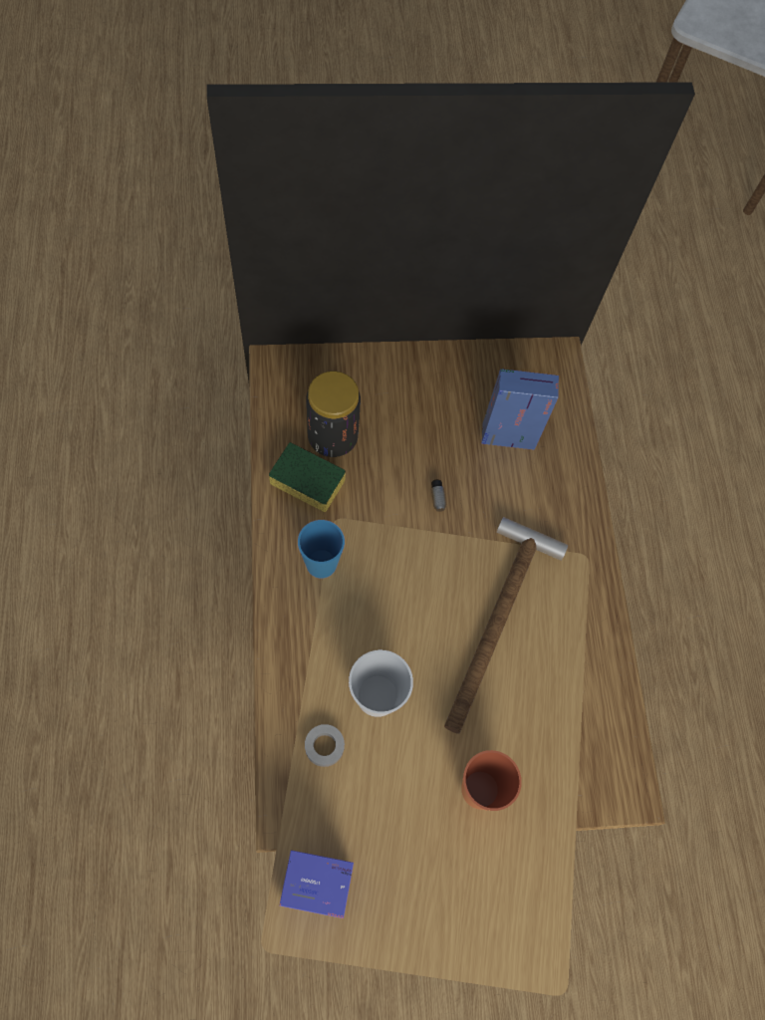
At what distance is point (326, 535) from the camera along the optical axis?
1402 millimetres

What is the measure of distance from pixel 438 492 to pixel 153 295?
1.374 metres

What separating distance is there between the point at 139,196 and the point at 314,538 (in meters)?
1.659

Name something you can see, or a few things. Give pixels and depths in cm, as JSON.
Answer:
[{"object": "cup", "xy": [381, 682], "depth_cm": 136.9}, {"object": "box", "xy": [317, 884], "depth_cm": 114.5}]

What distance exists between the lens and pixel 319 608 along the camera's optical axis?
141.3 cm

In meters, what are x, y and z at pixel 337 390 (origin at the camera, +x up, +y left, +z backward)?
(0.179, 0.068, -1.401)

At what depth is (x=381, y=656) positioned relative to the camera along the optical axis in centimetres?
131.2

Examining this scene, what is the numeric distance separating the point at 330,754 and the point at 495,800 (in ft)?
0.791

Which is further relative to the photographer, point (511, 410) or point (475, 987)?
point (475, 987)

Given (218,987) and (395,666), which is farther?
(218,987)

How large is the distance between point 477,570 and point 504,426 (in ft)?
0.764

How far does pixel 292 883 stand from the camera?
1144 millimetres

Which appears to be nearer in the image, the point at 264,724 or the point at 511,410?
the point at 264,724

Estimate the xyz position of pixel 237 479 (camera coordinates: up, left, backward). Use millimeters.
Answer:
(76, 361, -2316)

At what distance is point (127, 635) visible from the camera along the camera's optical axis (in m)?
2.146

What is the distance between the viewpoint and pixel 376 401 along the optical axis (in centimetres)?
156.1

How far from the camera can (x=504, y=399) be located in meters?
1.405

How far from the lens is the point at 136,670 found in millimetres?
2115
